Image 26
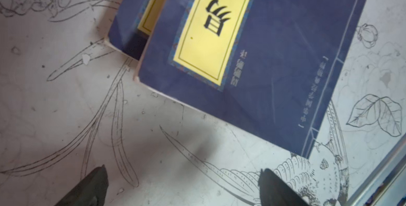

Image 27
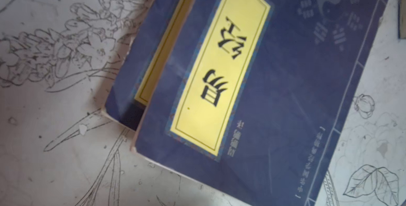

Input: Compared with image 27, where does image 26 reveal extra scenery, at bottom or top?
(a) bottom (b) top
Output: (a)
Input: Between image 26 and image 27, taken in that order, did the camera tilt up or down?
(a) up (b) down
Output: (a)
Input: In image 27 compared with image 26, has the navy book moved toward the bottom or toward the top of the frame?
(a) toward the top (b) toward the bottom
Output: (b)
